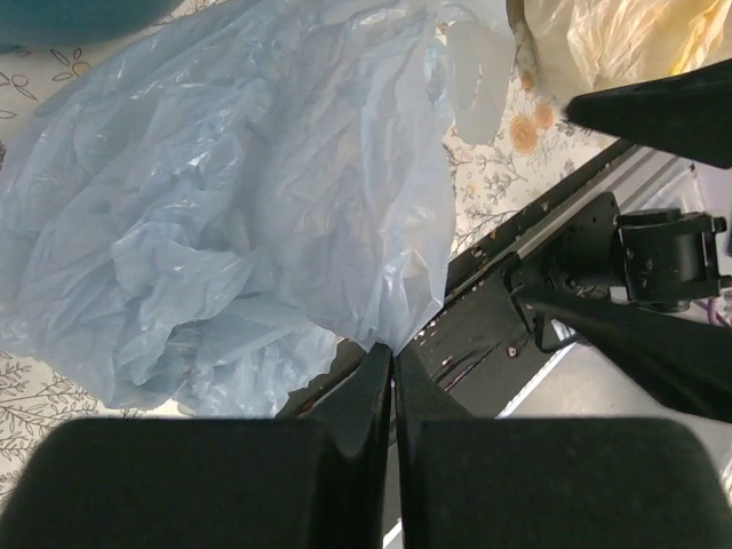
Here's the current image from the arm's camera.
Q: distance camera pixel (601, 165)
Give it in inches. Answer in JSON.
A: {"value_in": 21.8}
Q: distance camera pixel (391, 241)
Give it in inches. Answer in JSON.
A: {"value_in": 5.6}
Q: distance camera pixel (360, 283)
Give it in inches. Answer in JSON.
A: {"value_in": 5.6}
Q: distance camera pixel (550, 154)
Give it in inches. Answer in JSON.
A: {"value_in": 20.0}
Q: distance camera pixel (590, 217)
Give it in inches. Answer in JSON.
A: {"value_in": 20.5}
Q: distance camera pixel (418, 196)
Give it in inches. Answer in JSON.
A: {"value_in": 5.7}
